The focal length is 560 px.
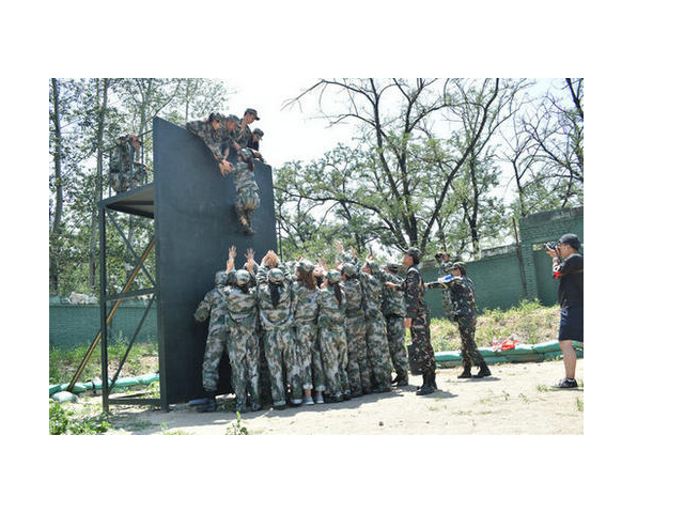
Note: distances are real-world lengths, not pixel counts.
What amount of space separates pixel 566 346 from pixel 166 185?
563 centimetres

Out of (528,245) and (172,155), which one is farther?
(528,245)

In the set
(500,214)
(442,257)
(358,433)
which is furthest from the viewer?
(500,214)

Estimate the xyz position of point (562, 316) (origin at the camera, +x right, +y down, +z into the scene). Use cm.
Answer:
(263, 72, 676)

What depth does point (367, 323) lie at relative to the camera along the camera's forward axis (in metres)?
8.74

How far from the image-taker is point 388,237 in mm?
28248

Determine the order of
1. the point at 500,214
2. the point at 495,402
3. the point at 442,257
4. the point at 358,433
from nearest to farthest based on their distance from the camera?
the point at 358,433, the point at 495,402, the point at 442,257, the point at 500,214

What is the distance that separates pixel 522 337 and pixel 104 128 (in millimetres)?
13482

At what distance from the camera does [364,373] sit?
8588 millimetres

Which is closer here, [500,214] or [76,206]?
[76,206]

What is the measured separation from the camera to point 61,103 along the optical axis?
16.6 metres

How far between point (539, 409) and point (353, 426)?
1.92 m

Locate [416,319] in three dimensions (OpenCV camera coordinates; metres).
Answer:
(0.99, 0.83, 7.48)

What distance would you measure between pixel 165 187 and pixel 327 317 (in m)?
2.94

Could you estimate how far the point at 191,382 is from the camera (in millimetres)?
7692

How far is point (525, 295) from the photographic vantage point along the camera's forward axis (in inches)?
713

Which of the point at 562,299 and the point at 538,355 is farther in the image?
the point at 538,355

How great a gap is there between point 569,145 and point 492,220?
6772 mm

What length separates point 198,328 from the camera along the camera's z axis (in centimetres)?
790

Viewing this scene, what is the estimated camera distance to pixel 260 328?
25.2 feet

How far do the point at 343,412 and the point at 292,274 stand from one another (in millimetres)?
2230

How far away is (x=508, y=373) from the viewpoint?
379 inches

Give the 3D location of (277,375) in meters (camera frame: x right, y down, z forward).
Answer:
(-0.87, 1.60, 7.45)
